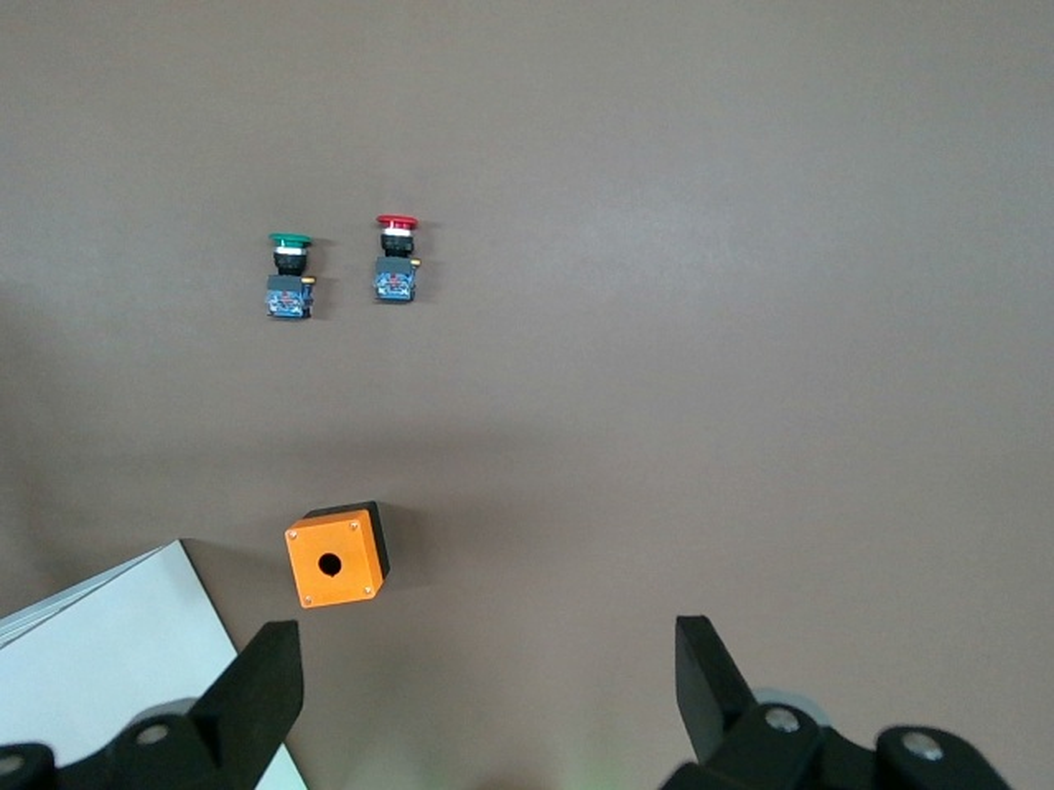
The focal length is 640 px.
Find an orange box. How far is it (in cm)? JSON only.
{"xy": [338, 555], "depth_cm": 58.9}
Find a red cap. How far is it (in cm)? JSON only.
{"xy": [392, 221], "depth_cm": 58.5}
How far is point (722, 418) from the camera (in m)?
0.631
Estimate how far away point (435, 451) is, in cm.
64.1
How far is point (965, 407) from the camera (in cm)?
62.5
